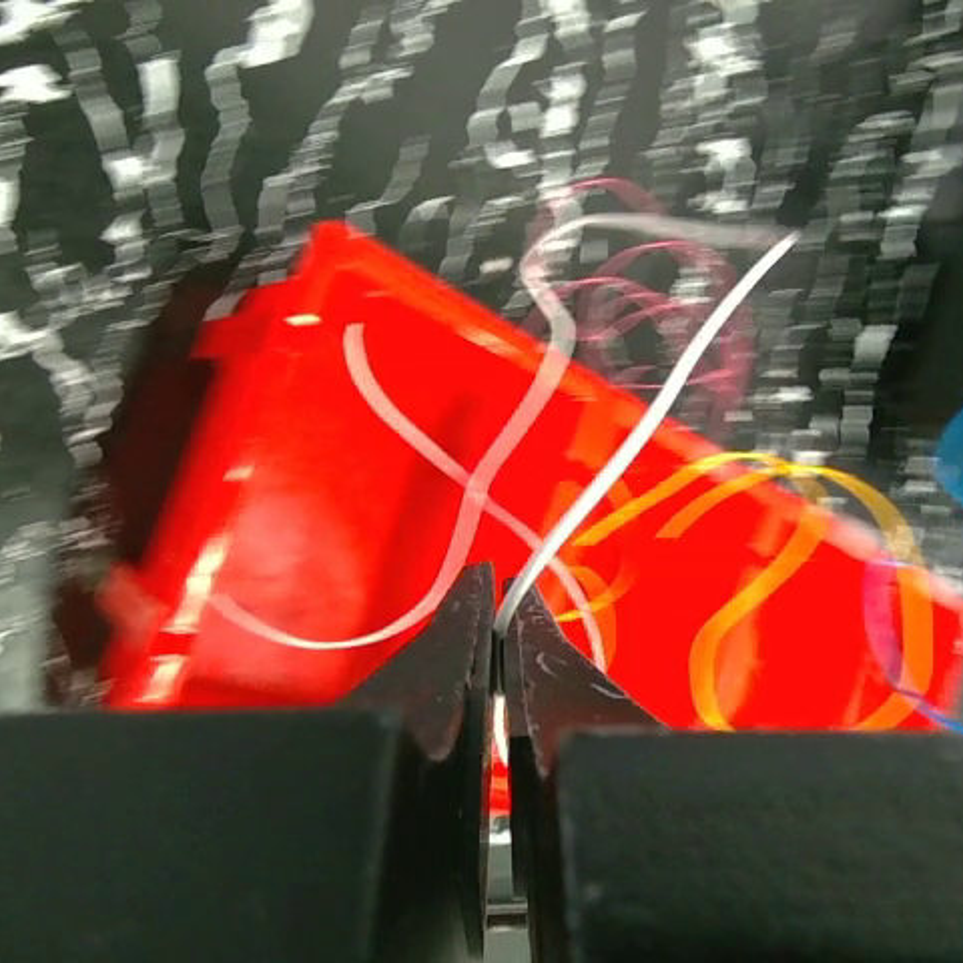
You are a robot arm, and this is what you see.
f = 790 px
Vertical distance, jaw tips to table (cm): 17
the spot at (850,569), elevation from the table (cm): 6
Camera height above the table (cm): 29
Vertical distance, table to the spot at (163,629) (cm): 8
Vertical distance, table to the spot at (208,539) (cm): 8
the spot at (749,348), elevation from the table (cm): 0
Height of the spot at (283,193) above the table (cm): 0
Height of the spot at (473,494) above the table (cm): 3
